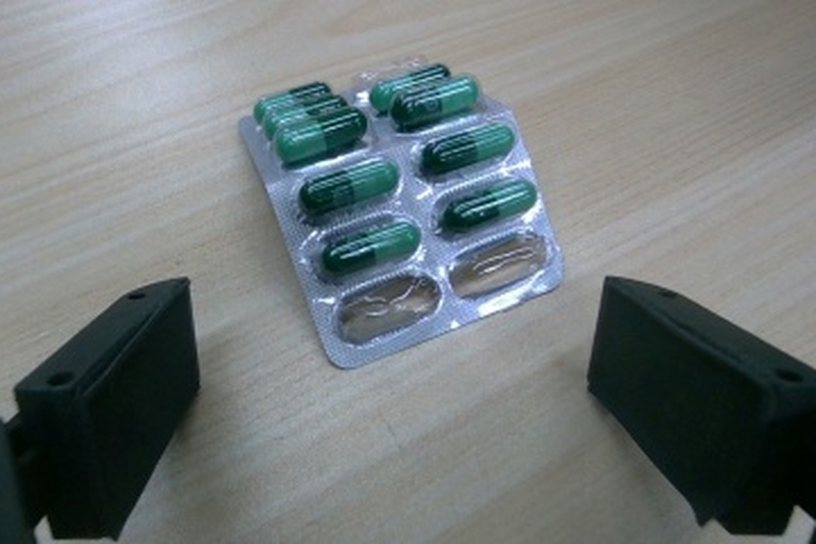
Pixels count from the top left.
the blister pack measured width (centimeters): 5.8
